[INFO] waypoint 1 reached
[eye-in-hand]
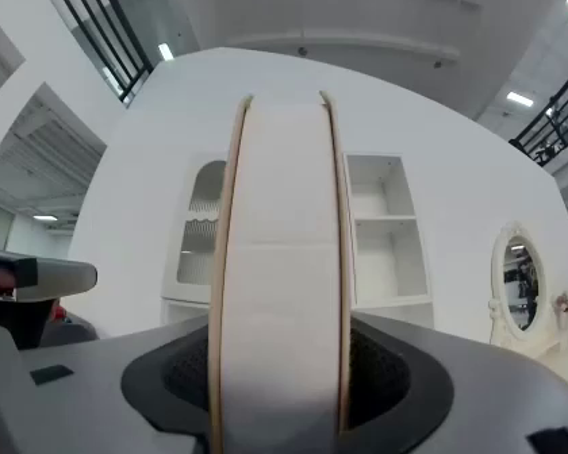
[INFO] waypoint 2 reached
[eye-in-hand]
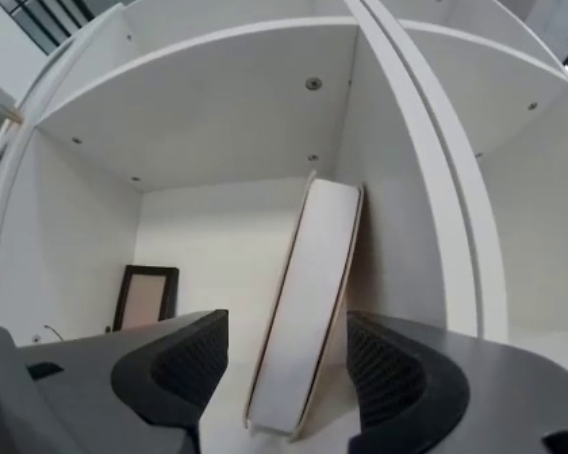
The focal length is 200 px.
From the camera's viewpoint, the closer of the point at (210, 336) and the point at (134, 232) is the point at (210, 336).
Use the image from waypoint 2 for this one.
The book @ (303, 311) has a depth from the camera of 0.14 m.
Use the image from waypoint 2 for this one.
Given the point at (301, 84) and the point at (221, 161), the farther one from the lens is the point at (221, 161).
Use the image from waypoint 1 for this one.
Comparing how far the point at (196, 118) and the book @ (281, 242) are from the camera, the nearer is the book @ (281, 242).
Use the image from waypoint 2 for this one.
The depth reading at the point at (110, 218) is 0.30 m.
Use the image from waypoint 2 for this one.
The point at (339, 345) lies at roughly 0.26 m from the camera.
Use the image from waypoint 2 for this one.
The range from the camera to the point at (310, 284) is 0.15 m.
